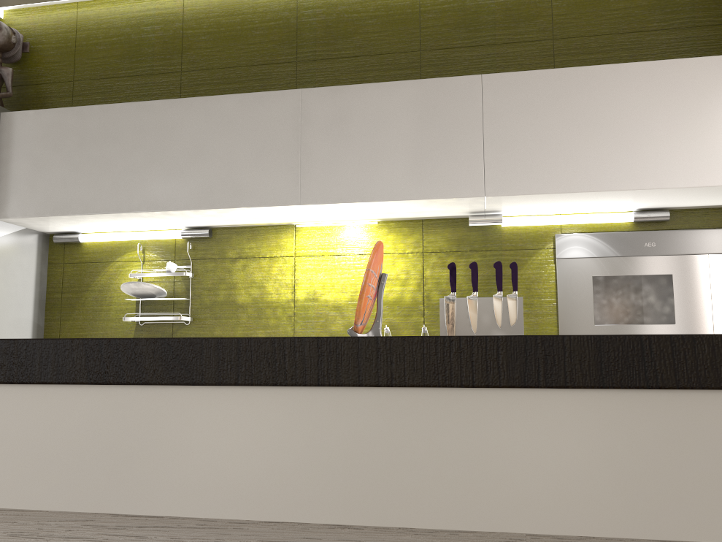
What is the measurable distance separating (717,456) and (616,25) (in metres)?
2.28

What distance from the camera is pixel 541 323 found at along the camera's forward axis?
2415 mm

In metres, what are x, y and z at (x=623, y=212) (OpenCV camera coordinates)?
(0.97, -0.21, 2.38)

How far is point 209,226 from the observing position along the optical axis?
2.69 metres

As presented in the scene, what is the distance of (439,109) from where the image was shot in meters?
2.24

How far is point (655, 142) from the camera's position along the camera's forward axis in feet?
6.87

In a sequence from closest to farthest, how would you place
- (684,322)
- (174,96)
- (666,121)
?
1. (666,121)
2. (684,322)
3. (174,96)

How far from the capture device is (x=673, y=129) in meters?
2.09

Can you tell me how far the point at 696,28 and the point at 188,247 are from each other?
7.10 feet

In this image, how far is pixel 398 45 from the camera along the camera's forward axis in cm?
265

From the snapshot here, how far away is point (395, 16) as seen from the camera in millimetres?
2669

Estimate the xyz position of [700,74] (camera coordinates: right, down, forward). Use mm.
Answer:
(1098, -634, 2093)

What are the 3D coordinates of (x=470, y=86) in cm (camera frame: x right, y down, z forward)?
(38, -64, 223)

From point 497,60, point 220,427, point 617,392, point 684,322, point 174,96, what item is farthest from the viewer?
point 174,96

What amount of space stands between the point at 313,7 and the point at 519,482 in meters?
2.50

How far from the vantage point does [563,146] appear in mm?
2146

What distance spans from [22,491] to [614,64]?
209cm

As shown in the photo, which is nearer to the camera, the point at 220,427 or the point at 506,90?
the point at 220,427

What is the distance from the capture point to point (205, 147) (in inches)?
94.0

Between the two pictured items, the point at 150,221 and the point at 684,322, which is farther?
the point at 150,221

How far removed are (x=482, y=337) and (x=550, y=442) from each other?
12cm

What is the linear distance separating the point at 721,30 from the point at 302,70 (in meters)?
1.62

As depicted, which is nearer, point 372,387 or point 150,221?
point 372,387
